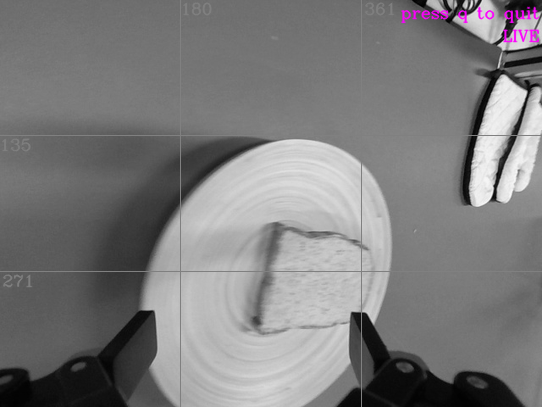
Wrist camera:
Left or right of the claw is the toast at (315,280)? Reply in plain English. To bring the tool in line with the toast at (315,280), nudge it right.
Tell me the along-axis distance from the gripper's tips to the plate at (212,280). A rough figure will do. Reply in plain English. Along where the gripper points, the separation between its tips and the plate at (212,280) is 0.15 m.
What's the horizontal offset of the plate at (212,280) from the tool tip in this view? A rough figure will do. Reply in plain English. The arm's lateral step to align the jaws with the plate at (212,280) is 0.05 m to the left.
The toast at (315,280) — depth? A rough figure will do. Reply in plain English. The camera depth at the toast at (315,280) is 0.37 m.
